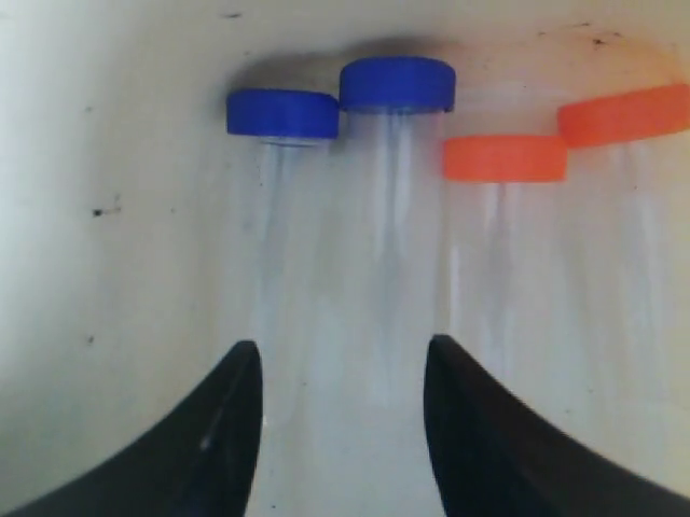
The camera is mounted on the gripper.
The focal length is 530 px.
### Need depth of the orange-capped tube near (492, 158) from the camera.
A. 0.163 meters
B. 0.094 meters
A.

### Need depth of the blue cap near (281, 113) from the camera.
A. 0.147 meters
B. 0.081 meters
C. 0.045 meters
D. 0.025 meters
A.

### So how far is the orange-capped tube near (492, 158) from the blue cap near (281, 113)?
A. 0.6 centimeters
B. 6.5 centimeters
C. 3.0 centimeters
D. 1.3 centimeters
B.

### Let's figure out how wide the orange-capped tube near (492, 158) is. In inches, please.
0.6 inches.

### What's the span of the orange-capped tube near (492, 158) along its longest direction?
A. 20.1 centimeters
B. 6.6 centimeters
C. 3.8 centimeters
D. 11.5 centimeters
C.

